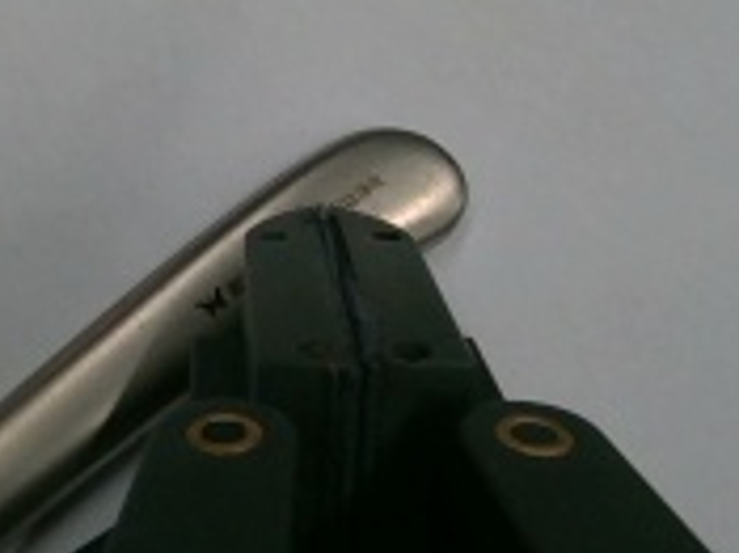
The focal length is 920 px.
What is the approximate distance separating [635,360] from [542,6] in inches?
2.19

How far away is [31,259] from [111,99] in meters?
0.025

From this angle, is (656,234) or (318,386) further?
(656,234)

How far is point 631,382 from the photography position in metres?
0.122

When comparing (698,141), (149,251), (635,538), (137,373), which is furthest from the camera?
(698,141)

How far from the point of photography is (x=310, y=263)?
9.0 cm

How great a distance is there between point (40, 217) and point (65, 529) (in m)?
0.039

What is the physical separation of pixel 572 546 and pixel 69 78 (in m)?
0.091

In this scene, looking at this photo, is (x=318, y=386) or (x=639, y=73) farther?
(x=639, y=73)

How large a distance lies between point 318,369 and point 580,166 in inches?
2.75

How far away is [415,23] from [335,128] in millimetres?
23

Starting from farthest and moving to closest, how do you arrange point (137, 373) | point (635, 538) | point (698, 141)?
point (698, 141) > point (137, 373) > point (635, 538)

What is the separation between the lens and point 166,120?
12.1 centimetres

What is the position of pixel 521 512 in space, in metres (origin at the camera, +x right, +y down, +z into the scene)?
(0.010, 0.016, 0.065)

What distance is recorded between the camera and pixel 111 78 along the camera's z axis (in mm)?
122

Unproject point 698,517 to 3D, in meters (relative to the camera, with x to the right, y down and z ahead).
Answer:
(0.039, 0.029, 0.118)

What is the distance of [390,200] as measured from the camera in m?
0.105

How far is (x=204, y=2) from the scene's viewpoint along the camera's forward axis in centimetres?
13.0

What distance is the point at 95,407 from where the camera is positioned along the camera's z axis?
3.80 inches

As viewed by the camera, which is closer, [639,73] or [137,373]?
[137,373]

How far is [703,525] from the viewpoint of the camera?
0.117 m

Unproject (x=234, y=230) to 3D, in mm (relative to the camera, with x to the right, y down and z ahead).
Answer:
(-15, -5, 102)

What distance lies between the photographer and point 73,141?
0.385 ft
